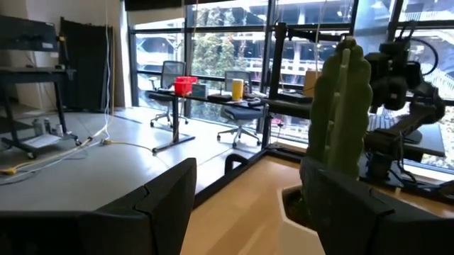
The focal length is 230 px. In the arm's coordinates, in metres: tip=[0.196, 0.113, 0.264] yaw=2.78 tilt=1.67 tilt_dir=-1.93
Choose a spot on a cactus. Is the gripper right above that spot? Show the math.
Cactus: pixel (342, 93)
Spot straight below the gripper: below the image
Offset right in the image ≈ 0.120 m
Offset up in the image ≈ 0.168 m
Image right, in the arm's axes = (cos(yaw), sin(yaw)) = (cos(2.78), sin(2.78)) = (-0.935, 0.354)
Image up, in the arm's axes = (-sin(yaw), cos(yaw)) = (-0.354, -0.935)
Move = offset right × image right + offset up × image up = 0.120 × (-0.935, 0.354) + 0.168 × (-0.354, -0.935) = (-0.172, -0.115) m
New position = tip + move = (0.196, 0.113) + (-0.172, -0.115) = (0.024, -0.002) m
Distance to move = √((-0.172)² + (-0.115)²) = 0.207 m
Lined up (within 0.02 m)? 0.207 ≥ 0.02, so no
